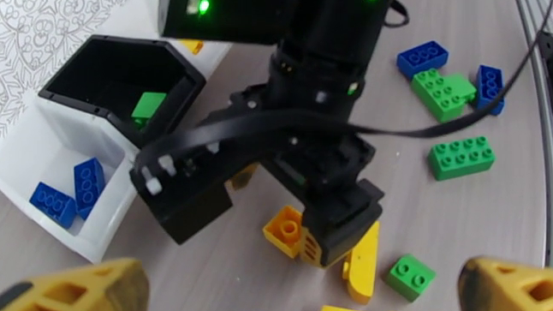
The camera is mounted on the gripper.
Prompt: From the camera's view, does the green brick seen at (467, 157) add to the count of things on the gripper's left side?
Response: no

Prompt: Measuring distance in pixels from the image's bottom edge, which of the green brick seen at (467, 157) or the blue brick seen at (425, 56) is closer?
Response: the green brick

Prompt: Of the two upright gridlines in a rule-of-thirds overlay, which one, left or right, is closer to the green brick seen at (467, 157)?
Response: right

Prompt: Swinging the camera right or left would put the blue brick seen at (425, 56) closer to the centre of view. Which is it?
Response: right

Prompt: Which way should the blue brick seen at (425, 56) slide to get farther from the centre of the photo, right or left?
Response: right

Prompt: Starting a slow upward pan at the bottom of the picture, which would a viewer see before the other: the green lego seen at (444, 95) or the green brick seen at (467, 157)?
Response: the green brick

